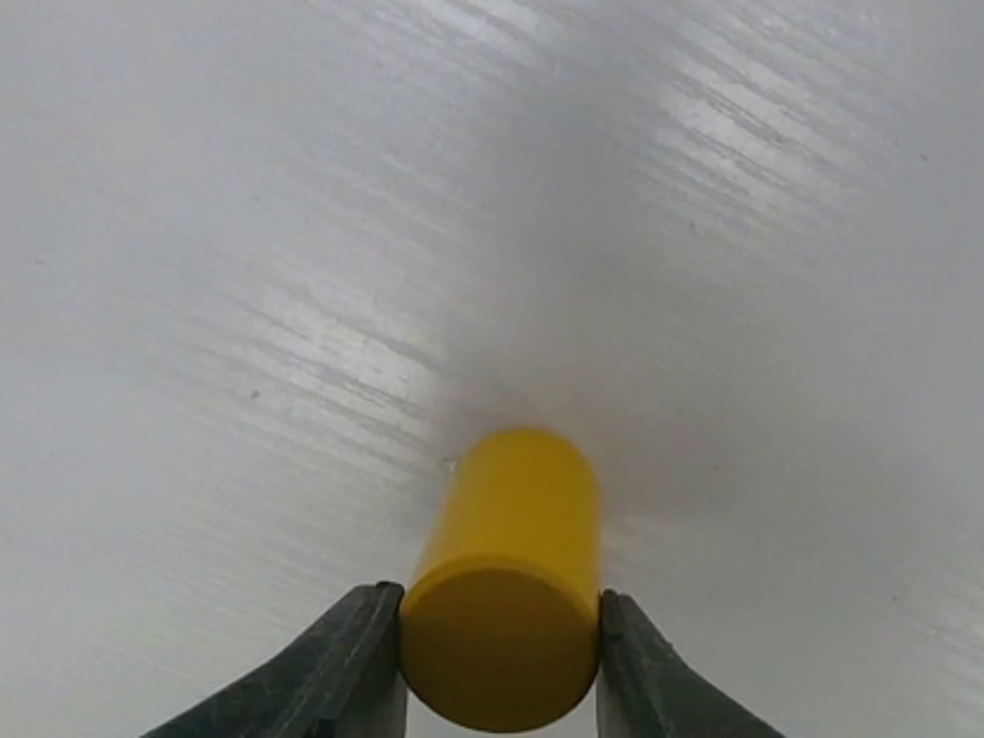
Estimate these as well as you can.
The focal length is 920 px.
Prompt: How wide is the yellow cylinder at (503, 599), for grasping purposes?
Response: ~1.0in.

